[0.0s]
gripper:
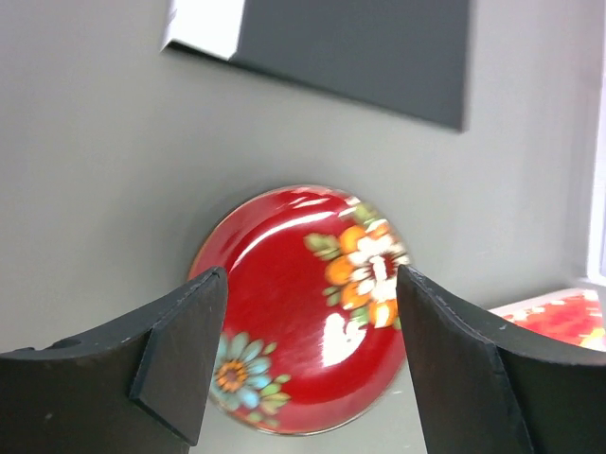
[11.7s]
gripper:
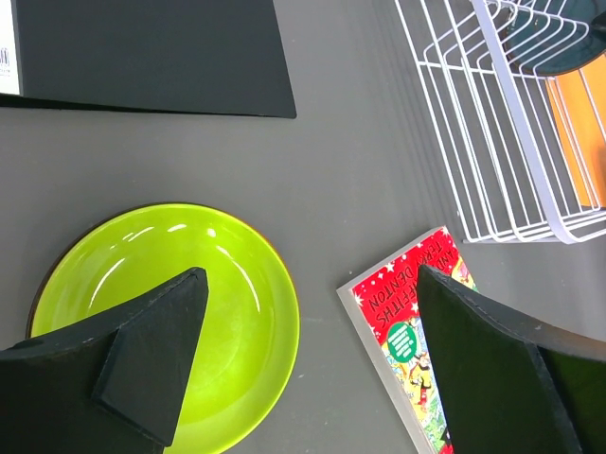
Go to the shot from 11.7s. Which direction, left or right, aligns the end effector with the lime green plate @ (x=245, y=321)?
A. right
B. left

B

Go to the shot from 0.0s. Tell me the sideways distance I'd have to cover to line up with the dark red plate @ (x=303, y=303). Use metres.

Left 0.004m

